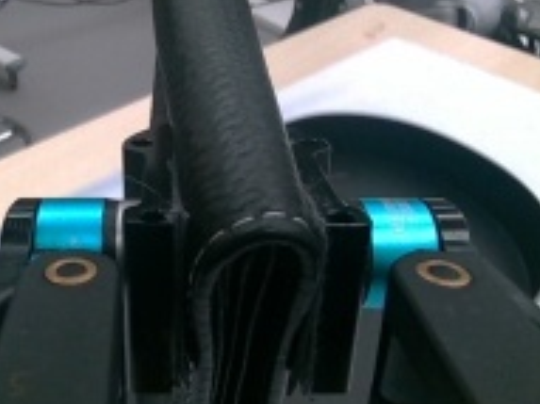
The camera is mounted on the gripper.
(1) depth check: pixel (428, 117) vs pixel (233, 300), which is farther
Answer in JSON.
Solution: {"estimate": "pixel (428, 117)"}
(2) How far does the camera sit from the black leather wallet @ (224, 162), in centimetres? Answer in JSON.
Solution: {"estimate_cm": 8.9}
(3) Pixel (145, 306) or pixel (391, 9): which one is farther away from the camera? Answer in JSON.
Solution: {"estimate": "pixel (391, 9)"}
